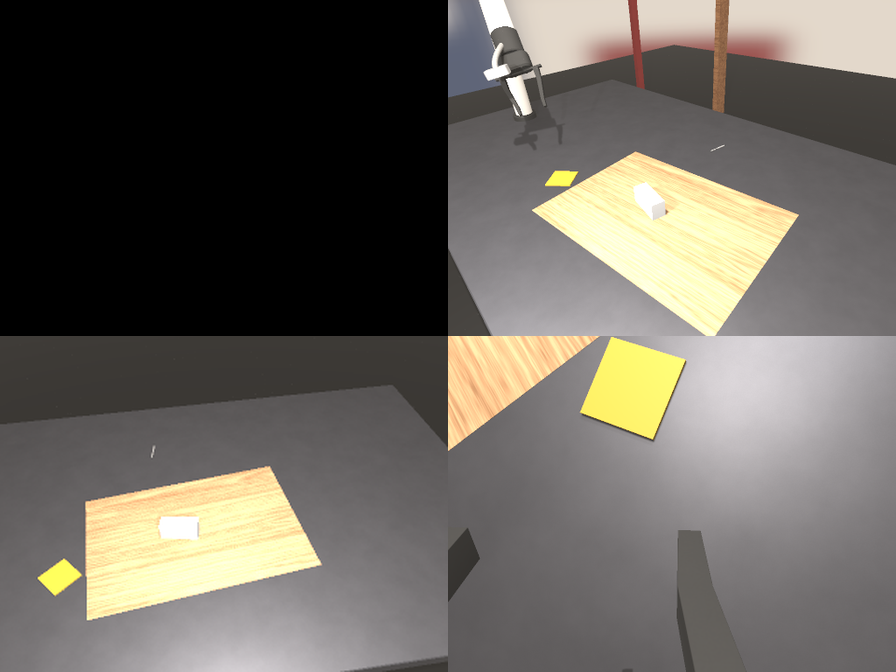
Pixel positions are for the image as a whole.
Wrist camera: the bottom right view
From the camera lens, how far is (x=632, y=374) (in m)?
0.289

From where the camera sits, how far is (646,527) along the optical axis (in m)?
0.277

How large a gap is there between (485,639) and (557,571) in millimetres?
89

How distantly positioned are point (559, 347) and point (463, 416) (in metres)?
0.111

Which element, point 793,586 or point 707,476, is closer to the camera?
point 793,586

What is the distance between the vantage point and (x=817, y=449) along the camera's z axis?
9.98 inches

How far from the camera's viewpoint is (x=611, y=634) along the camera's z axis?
0.276 m

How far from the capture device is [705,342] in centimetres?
28.0

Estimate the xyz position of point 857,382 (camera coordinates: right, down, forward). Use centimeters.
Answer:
(13.7, -9.0, 25.2)

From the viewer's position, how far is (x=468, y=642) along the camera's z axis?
11.95 inches

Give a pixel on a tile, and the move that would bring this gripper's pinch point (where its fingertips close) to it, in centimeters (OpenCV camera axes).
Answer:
[633,387], offset (-0.2, -11.0, 17.7)

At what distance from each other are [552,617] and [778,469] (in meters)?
0.219

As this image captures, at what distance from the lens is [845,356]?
25.5cm

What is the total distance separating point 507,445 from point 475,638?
0.171 m

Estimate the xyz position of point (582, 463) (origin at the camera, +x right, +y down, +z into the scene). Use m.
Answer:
(-0.076, -0.035, 0.295)

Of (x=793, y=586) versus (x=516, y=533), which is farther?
(x=516, y=533)

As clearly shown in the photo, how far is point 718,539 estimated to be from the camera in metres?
0.264

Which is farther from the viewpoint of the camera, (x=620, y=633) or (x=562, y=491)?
(x=562, y=491)
